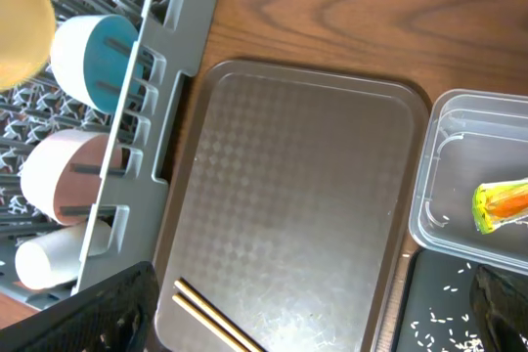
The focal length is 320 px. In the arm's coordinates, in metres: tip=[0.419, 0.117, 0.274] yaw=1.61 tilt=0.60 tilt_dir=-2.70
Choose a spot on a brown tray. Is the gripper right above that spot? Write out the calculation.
Brown tray: at (287, 211)
Spot straight below the gripper: (375, 234)
Error right in the picture ≈ -0.106 m
Error up in the picture ≈ 0.025 m
Picture right, in the arm's axes = (cos(yaw), sin(yaw)) = (cos(1.61), sin(1.61)) = (-0.039, 0.999)
Picture up, in the arm's axes = (-sin(yaw), cos(yaw)) = (-0.999, -0.039)
Move = error right × picture right + error up × picture up = -0.106 × (-0.039, 0.999) + 0.025 × (-0.999, -0.039) = (-0.021, -0.107) m
Target = tip + move = (0.419, 0.117) + (-0.021, -0.107) = (0.398, 0.010) m
Length of the move = √((-0.021)² + (-0.107)²) = 0.109 m
Lined up (within 0.02 m)? 0.109 ≥ 0.02, so no
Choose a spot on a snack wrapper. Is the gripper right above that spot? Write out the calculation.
Snack wrapper: at (509, 200)
Spot straight below the gripper: (375, 234)
Error right in the picture ≈ 0.131 m
Error up in the picture ≈ 0.036 m
Picture right, in the arm's axes = (cos(yaw), sin(yaw)) = (cos(1.61), sin(1.61)) = (-0.039, 0.999)
Picture up, in the arm's axes = (-sin(yaw), cos(yaw)) = (-0.999, -0.039)
Move = error right × picture right + error up × picture up = 0.131 × (-0.039, 0.999) + 0.036 × (-0.999, -0.039) = (-0.041, 0.129) m
Target = tip + move = (0.419, 0.117) + (-0.041, 0.129) = (0.378, 0.246) m
Length of the move = √((-0.041)² + 0.129²) = 0.135 m
Lined up (within 0.02 m)? 0.135 ≥ 0.02, so no
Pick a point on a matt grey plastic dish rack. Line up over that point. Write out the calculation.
Matt grey plastic dish rack: at (172, 38)
Spot straight below the gripper: (375, 234)
Error right in the picture ≈ -0.241 m
Error up in the picture ≈ 0.240 m
Picture right, in the arm's axes = (cos(yaw), sin(yaw)) = (cos(1.61), sin(1.61)) = (-0.039, 0.999)
Picture up, in the arm's axes = (-sin(yaw), cos(yaw)) = (-0.999, -0.039)
Move = error right × picture right + error up × picture up = -0.241 × (-0.039, 0.999) + 0.240 × (-0.999, -0.039) = (-0.230, -0.250) m
Target = tip + move = (0.419, 0.117) + (-0.230, -0.250) = (0.189, -0.133) m
Length of the move = √((-0.230)² + (-0.250)²) = 0.340 m
Already lined up (within 0.02 m)? 0.340 ≥ 0.02, so no
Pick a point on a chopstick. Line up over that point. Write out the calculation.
Chopstick: at (202, 304)
Spot straight below the gripper: (375, 234)
Error right in the picture ≈ -0.222 m
Error up in the picture ≈ -0.095 m
Picture right, in the arm's axes = (cos(yaw), sin(yaw)) = (cos(1.61), sin(1.61)) = (-0.039, 0.999)
Picture up, in the arm's axes = (-sin(yaw), cos(yaw)) = (-0.999, -0.039)
Move = error right × picture right + error up × picture up = -0.222 × (-0.039, 0.999) + (-0.095) × (-0.999, -0.039) = (0.104, -0.218) m
Target = tip + move = (0.419, 0.117) + (0.104, -0.218) = (0.523, -0.101) m
Length of the move = √(0.104² + (-0.218)²) = 0.242 m
Already lined up (within 0.02 m)? 0.242 ≥ 0.02, so no
